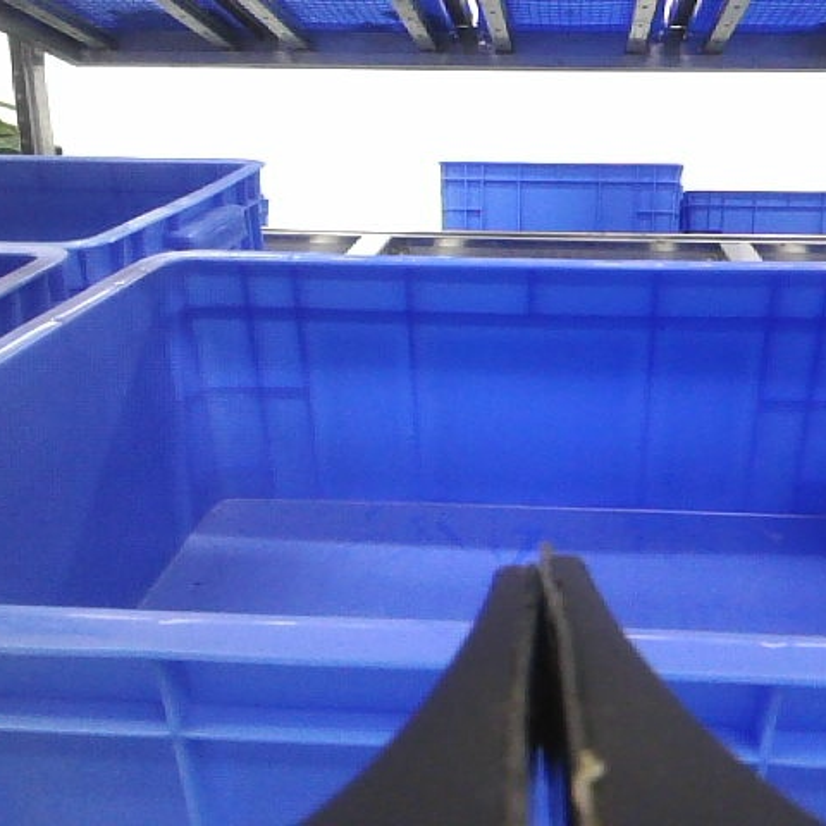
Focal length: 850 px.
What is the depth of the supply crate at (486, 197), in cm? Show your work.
Physical size ≈ 42.0 cm
Opposite edges: (442, 196), (680, 198)
Apparent size = √((680 - 442)² + (198 - 196)²) = 238 px
Depth = focal length · physical size / apparent size = 850 · 42.0 / 238 = 150.0 cm
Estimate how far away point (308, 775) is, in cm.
20.8
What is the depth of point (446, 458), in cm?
51.9
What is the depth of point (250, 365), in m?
0.500
